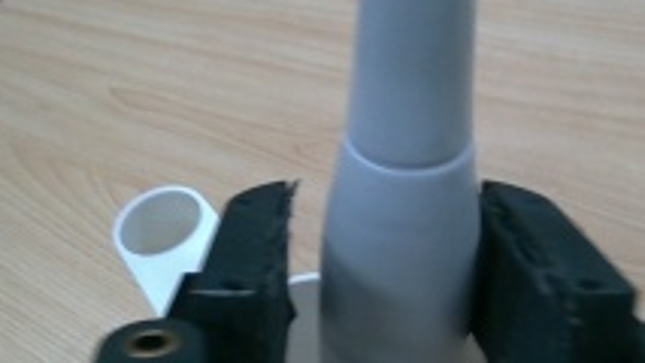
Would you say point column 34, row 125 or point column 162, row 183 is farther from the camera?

Point column 34, row 125 is the farther one.

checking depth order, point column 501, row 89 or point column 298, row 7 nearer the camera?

The closer one is point column 501, row 89.

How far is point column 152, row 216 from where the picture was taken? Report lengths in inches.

About 5.9 inches from the camera.

